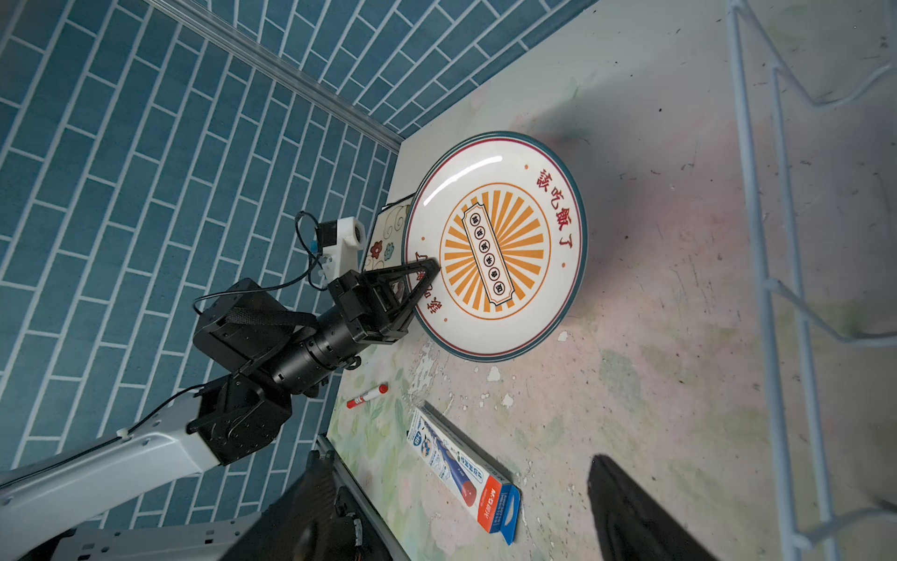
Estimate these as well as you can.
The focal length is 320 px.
The TCP must translate sideways to align with the toothpaste box at <481, 487>, by 3.0 cm to the right.
The arm's lateral step to align the jaws with the round white plate at <496, 215> is 4.2 cm to the right.
In the wrist camera frame, the gripper points at the toothpaste box at <481, 487> by going down.
Along the tool axis, the toothpaste box at <481, 487> sits beyond the tool tip by 15.3 cm.
